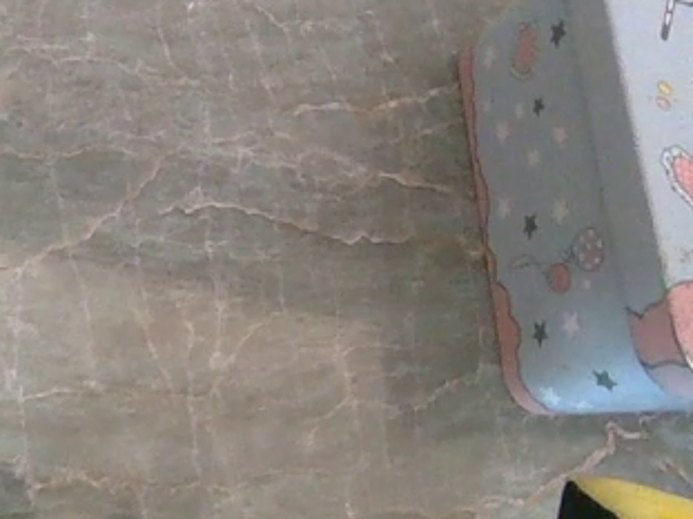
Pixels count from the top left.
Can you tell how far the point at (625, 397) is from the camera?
23.6 cm
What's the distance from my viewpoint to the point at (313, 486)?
24.0 cm
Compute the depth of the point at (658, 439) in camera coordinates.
28.7 cm
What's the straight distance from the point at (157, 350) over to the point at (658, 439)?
15.7 cm
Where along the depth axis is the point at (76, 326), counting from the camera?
22.5 cm
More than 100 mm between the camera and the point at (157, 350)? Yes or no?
yes
